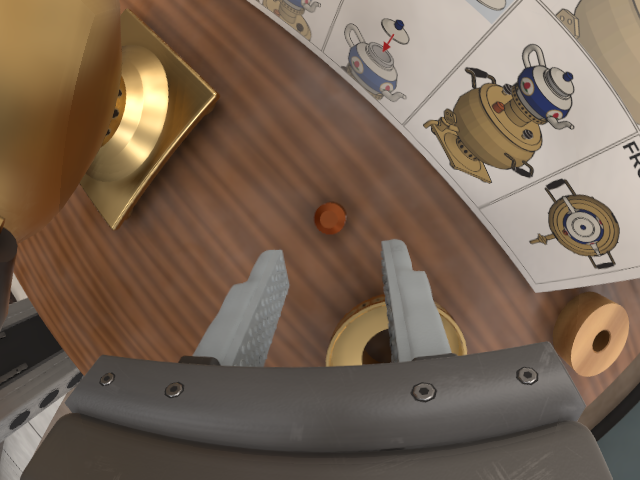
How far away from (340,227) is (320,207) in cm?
1.9

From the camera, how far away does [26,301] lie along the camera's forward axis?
20.81 inches

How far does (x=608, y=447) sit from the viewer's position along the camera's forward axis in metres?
0.75

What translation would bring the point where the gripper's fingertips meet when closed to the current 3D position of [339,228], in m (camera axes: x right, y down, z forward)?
(0.007, -0.019, 0.076)

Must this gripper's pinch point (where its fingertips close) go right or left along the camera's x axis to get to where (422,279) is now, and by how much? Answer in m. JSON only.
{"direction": "right", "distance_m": 0.029}

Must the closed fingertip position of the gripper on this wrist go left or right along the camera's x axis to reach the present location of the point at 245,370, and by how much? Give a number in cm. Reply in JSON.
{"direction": "left", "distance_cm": 2.2}

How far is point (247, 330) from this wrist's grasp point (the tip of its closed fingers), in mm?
62

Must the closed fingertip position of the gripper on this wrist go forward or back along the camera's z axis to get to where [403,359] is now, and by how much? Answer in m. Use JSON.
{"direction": "back", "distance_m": 0.073}

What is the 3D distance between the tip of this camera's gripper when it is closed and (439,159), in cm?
12.0

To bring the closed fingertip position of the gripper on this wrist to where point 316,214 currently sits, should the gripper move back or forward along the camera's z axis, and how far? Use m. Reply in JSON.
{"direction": "forward", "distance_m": 0.076}

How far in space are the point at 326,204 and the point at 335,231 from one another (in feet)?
0.06

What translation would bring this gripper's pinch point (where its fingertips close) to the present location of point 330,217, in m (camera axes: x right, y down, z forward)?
(0.001, -0.026, 0.072)

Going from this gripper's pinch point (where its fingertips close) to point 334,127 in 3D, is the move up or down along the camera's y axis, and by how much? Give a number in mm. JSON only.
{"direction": "up", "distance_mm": 94}

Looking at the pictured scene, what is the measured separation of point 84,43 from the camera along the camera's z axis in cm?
9.6

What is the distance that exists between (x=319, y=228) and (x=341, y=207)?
0.84 inches

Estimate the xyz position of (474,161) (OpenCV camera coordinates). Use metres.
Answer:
(0.099, -0.050, 0.194)

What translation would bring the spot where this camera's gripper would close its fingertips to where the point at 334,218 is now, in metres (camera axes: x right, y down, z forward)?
(0.004, -0.026, 0.072)

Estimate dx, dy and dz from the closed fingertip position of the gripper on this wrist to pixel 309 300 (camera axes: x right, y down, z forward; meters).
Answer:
(-0.015, 0.037, 0.108)

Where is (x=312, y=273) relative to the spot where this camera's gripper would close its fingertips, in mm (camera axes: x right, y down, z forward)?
(-12, 15, 104)

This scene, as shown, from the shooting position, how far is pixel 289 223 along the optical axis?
252mm
